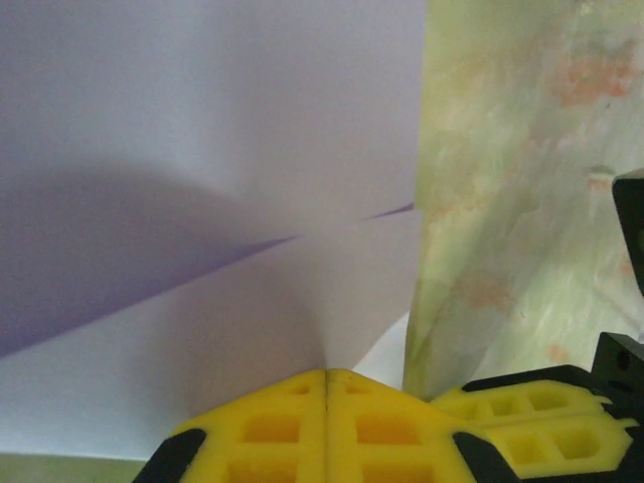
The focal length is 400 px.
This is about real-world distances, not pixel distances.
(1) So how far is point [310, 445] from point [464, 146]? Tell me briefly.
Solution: Measured point to point, point [310, 445] and point [464, 146] are 93mm apart.
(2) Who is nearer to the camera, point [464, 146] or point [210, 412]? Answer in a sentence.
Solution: When point [464, 146] and point [210, 412] are compared by distance to the camera, the closer is point [210, 412].
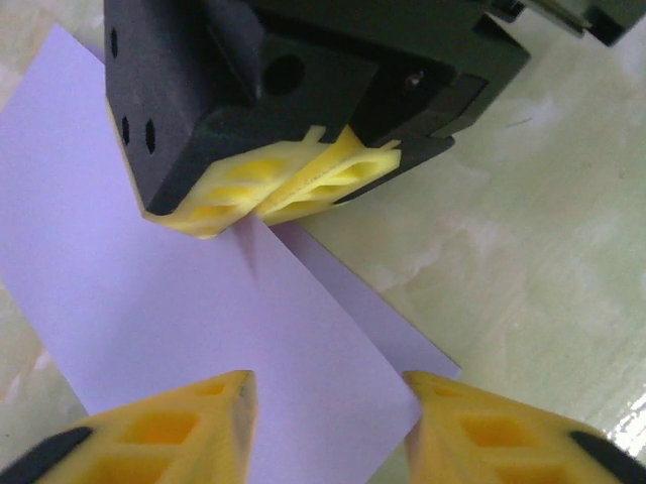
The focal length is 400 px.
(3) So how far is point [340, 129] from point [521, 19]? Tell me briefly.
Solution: Measured point to point, point [340, 129] and point [521, 19] are 87mm apart.
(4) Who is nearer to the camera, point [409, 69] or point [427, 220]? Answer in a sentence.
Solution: When point [409, 69] and point [427, 220] are compared by distance to the camera, the closer is point [409, 69].
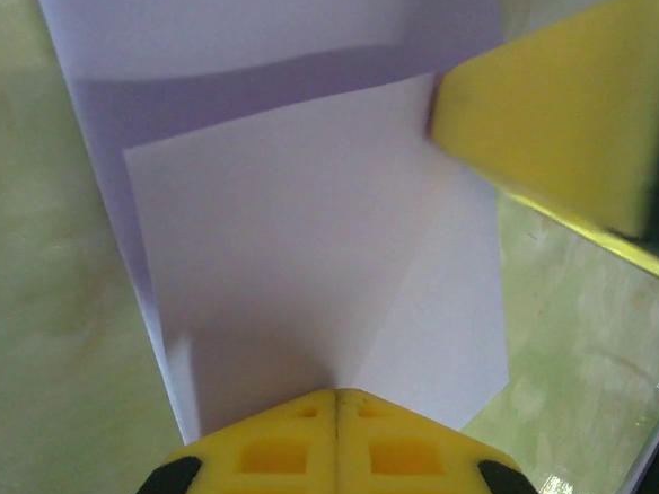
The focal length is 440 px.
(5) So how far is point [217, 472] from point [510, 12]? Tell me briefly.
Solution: Measured point to point, point [217, 472] and point [510, 12] are 131mm apart.
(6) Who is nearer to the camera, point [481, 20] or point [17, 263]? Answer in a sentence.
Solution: When point [481, 20] and point [17, 263] are compared by distance to the camera, the closer is point [17, 263].
